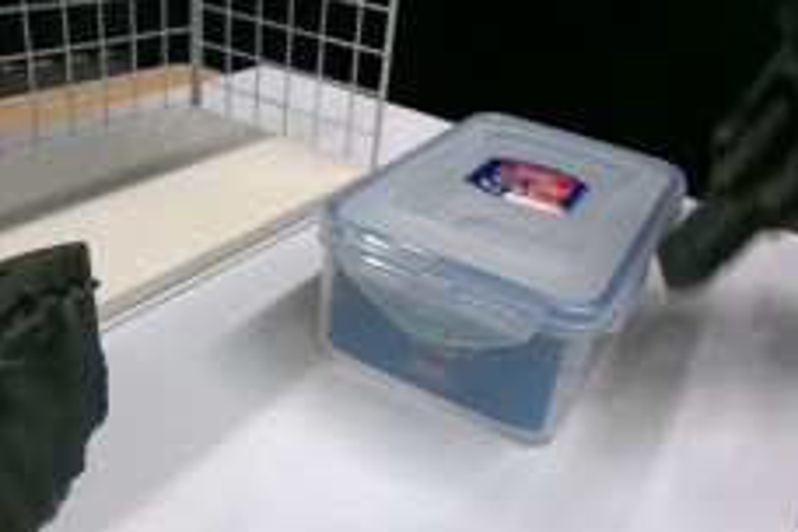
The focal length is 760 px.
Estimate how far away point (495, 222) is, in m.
0.32
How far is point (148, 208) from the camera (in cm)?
40.1
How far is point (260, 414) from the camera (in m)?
0.29
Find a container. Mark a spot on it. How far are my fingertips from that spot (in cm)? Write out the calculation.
Where the fingertips would meet: pixel (467, 299), depth ≈ 11.4 cm
Container: pixel (502, 264), depth ≈ 28.7 cm
Ahead = object depth - fingertip depth = 28.7 - 11.4 = 17.3 cm
Right of the fingertips ≈ 2.8 cm
Down from the fingertips ≈ -0.2 cm
Straight-line distance = √(ahead² + right² + down²) = √(17.3² + 2.8² + (-0.2)²) = 17.5 cm
